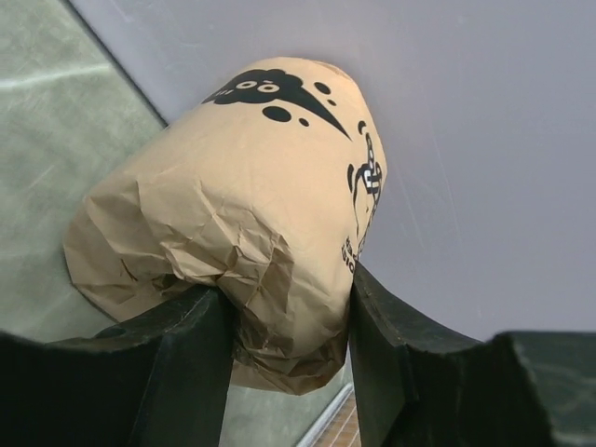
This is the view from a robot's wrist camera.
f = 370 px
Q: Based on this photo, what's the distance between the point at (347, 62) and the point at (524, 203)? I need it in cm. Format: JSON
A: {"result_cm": 12.9}
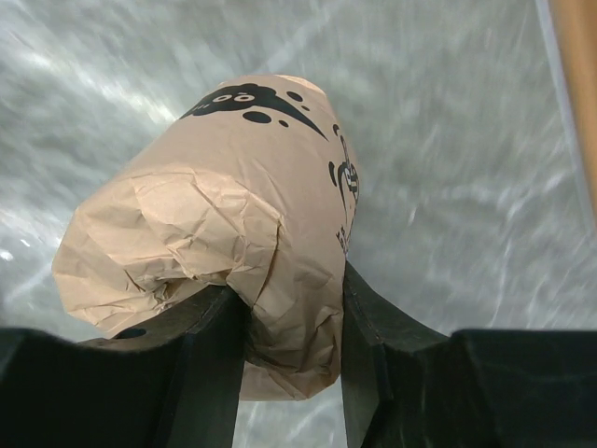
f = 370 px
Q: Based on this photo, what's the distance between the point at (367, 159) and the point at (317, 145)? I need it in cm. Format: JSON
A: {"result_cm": 15.1}
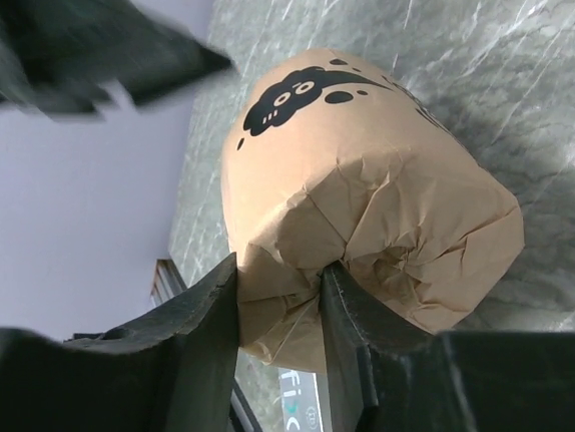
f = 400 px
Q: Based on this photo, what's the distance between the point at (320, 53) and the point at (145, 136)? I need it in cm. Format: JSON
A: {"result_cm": 57.9}
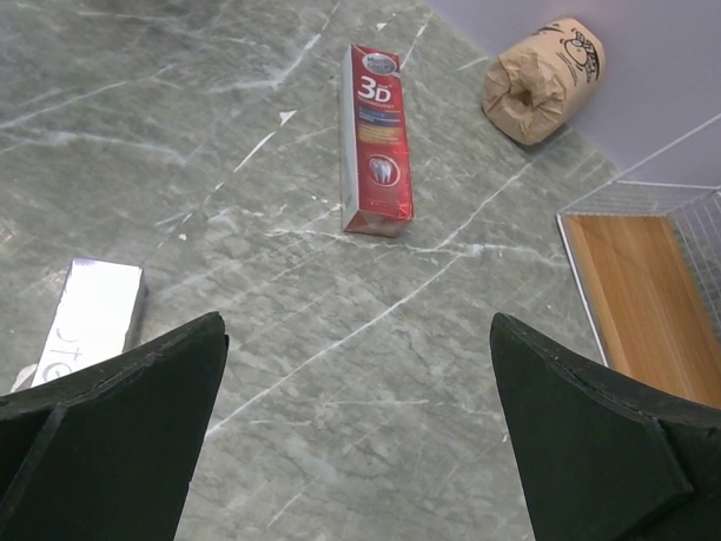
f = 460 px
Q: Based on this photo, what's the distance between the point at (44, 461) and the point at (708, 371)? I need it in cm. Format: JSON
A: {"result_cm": 65.4}
